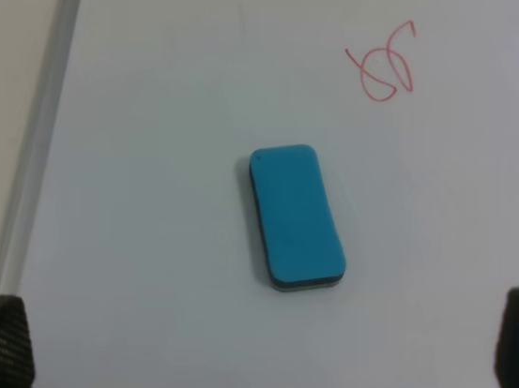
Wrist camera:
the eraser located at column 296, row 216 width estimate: 0.048 m
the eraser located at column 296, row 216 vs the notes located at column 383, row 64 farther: the notes
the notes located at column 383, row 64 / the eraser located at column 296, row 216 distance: 0.165 m
